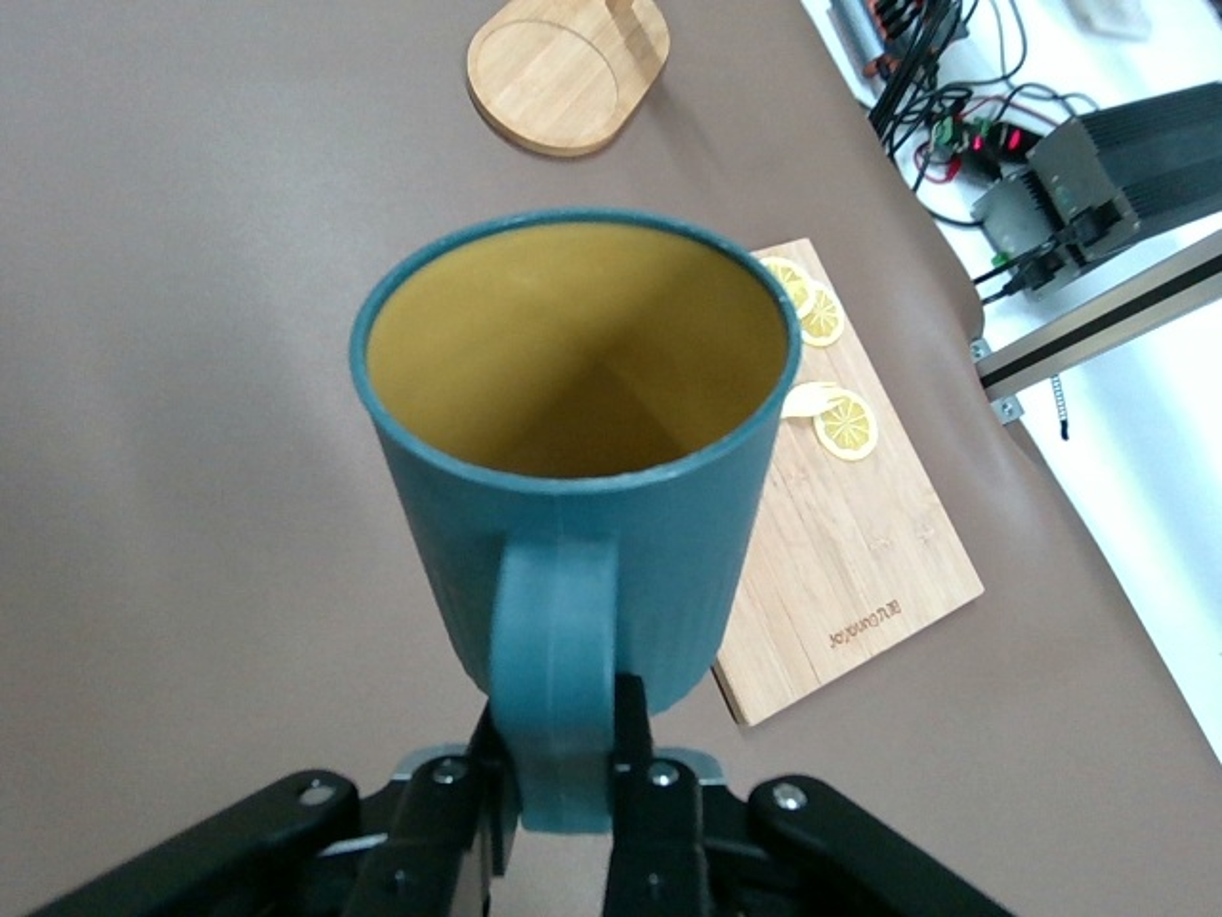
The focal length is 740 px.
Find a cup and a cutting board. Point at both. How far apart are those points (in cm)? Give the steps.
Cup: at (575, 373), depth ≈ 18.2 cm
Cutting board: at (562, 71), depth ≈ 61.4 cm
Gap in the image plane ≈ 30.9 cm
Depth gap = 61.4 - 18.2 = 43.2 cm
Total distance = √(gap in the image plane² + depth gap²) = √(30.9² + 43.2²) = 53.1 cm
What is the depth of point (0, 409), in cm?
42.8
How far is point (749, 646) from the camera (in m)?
0.515
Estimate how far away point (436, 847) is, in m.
0.094
